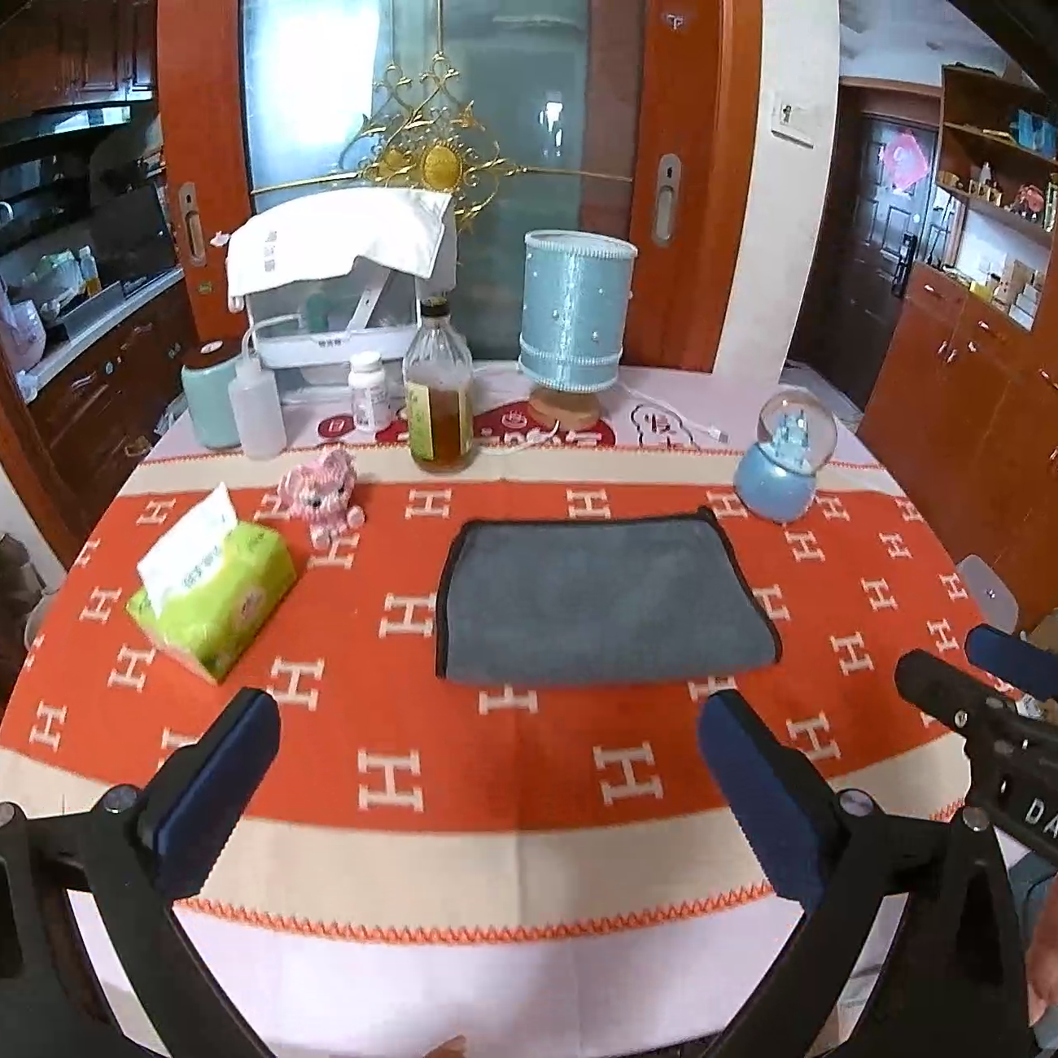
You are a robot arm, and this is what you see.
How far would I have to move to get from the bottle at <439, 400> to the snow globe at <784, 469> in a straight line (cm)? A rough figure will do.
39 cm
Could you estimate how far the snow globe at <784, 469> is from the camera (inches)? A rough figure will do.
19 in
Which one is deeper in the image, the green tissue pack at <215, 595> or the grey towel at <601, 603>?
the grey towel
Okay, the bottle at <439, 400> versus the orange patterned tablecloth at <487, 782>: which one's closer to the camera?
the orange patterned tablecloth
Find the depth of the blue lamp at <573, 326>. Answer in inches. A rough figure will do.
21 in
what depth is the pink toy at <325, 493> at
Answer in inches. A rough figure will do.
18 in
